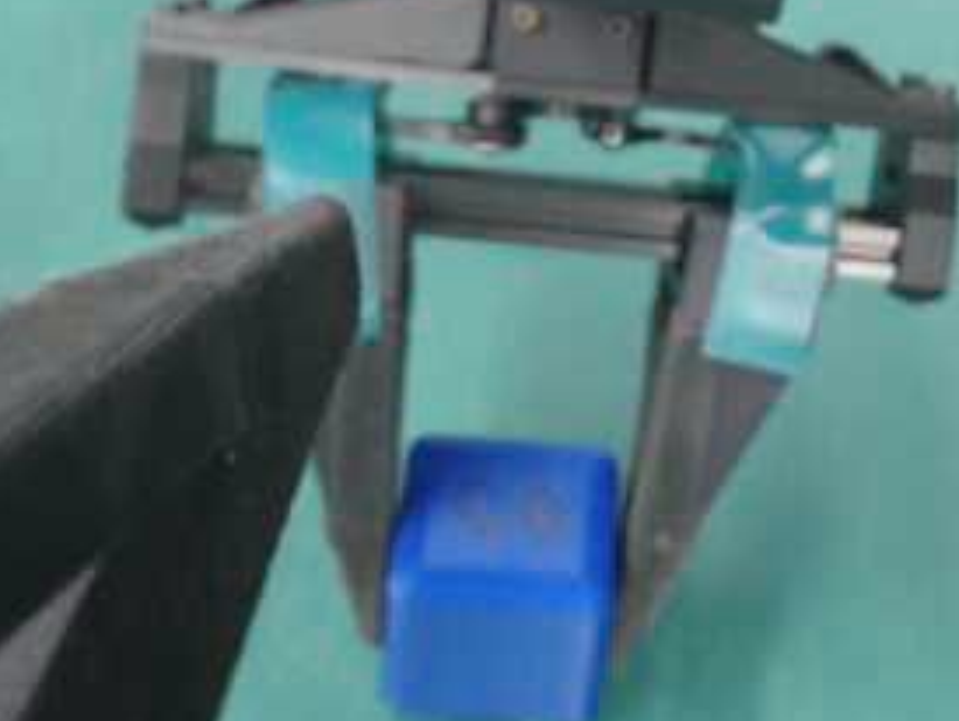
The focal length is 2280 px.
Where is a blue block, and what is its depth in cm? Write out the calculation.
Pixel: (505, 540)
Endpoints: (491, 718), (512, 446)
Size in the image = sqrt((512 - 491)^2 + (718 - 446)^2) = 273 px
Real size: about 4.8 cm
Distance = focal length * real size / size in the image = 2280 * 4.8 / 273 = 40.1 cm
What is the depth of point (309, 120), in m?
0.353
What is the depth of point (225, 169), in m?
0.360
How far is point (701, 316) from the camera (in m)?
0.370
